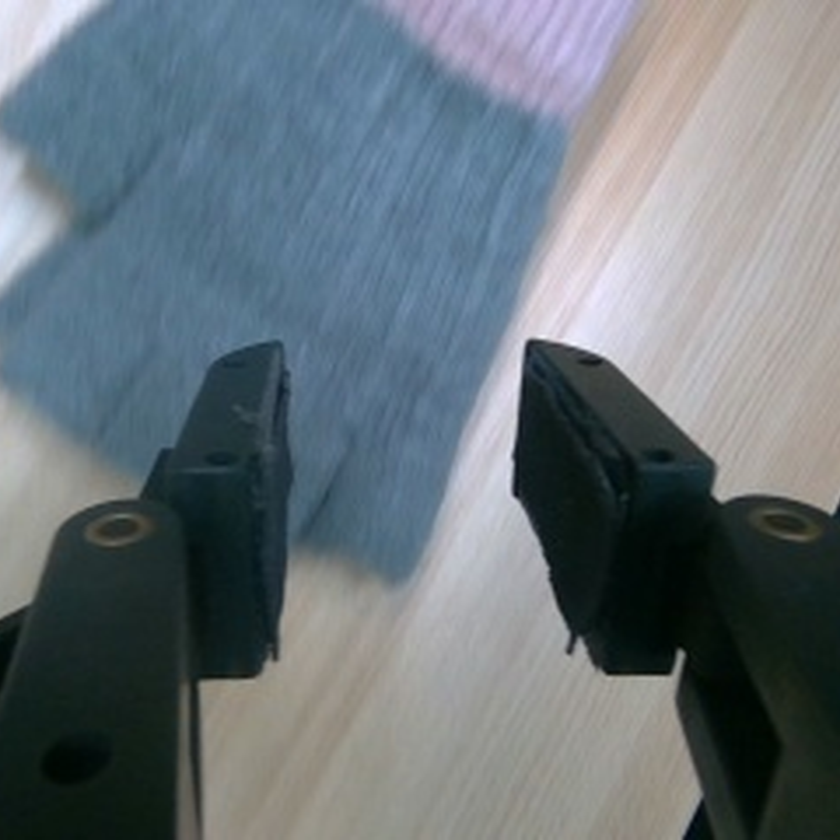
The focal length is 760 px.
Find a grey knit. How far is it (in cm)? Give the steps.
Location: (306, 183)
Edge pixels: (28, 149), (495, 339)
Apparent size = √((495 − 28)² + (339 − 149)²) = 504 px
True size ≈ 10.5 cm
Depth = focal length × true size ÷ apparent size = 760 × 10.5 ÷ 504 = 15.8 cm
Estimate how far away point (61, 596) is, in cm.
6.4
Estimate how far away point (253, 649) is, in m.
0.08
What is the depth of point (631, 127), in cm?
18.2
